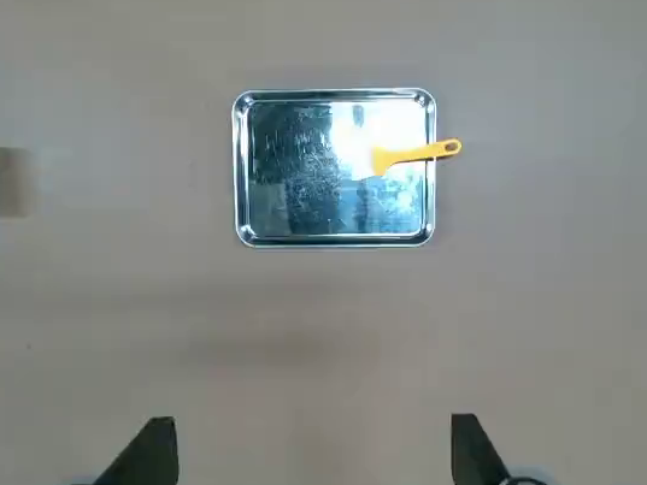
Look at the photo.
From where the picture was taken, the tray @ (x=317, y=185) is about 64cm away.
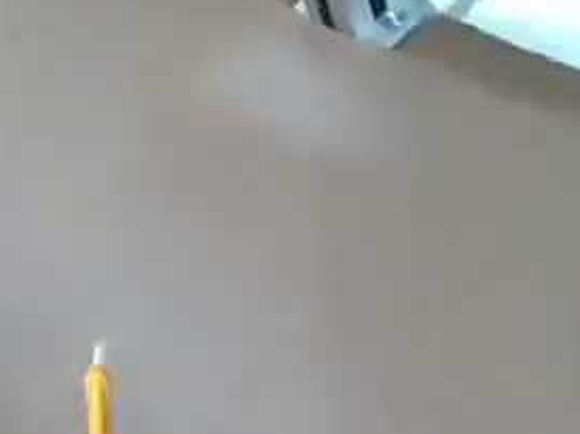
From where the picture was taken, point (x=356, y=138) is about 44cm away.
